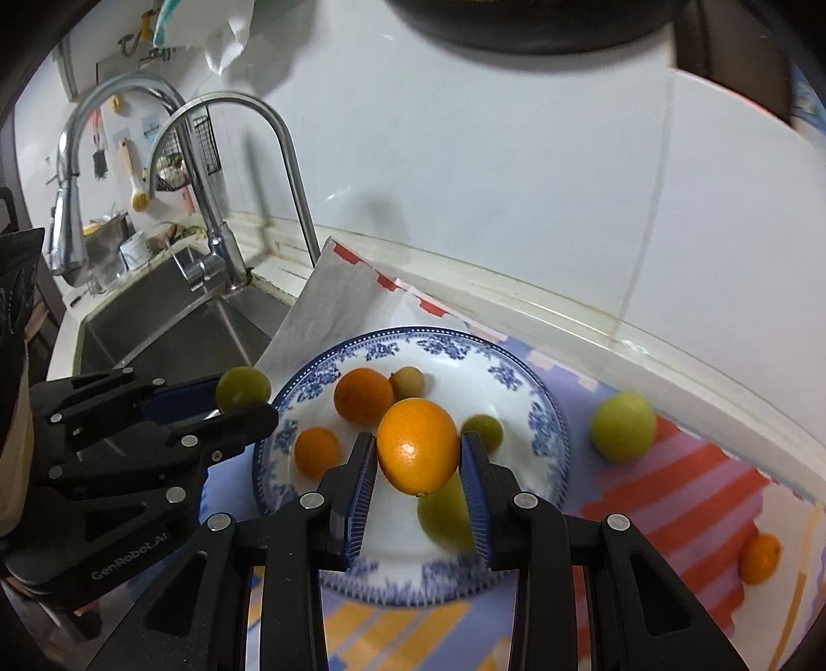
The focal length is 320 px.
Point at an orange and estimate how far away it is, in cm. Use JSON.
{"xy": [417, 438], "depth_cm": 10.9}
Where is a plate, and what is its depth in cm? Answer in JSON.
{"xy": [471, 376], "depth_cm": 24.5}
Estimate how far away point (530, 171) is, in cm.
17.7
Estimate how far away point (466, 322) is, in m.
0.270
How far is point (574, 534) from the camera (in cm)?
6.6
